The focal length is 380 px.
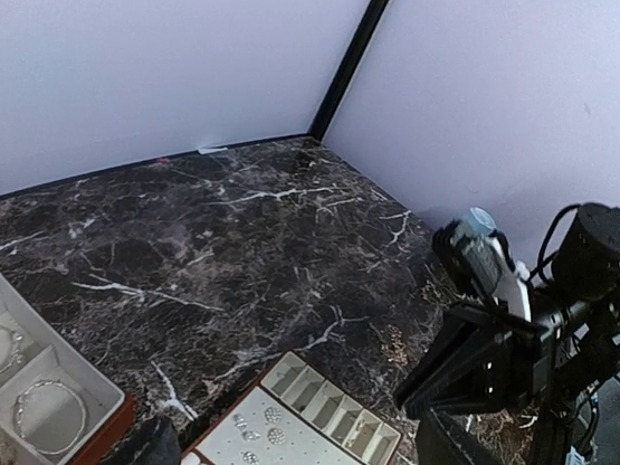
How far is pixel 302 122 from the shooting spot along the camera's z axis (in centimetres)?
90.2

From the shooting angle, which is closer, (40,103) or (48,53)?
(48,53)

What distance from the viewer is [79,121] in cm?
44.5

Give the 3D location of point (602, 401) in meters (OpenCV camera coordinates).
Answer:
(0.579, 0.328, 0.550)

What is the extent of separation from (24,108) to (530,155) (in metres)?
0.86

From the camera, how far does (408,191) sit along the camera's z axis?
87.5 cm

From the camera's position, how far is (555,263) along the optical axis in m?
0.27

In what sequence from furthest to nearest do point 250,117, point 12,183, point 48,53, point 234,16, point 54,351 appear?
point 250,117, point 234,16, point 12,183, point 48,53, point 54,351

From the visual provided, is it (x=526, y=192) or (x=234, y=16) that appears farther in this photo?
(x=526, y=192)

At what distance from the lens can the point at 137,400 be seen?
29.3cm

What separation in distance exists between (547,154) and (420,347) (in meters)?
0.48

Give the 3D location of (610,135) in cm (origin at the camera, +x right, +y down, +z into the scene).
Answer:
(58.2, -18.5, 56.7)

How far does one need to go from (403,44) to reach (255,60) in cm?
35.7

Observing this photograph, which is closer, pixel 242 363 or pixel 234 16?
pixel 242 363

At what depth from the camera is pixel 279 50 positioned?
667 millimetres

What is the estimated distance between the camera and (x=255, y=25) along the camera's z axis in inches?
22.76

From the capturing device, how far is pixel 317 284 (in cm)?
51.1

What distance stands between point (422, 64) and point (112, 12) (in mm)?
633

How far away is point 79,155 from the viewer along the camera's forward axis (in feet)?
1.57

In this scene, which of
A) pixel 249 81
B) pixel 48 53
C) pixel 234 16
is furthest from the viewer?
pixel 249 81

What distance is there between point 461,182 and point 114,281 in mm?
702

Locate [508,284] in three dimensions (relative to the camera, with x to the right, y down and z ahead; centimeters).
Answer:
(13.9, 3.6, 24.2)

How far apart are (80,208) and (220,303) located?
0.731 feet
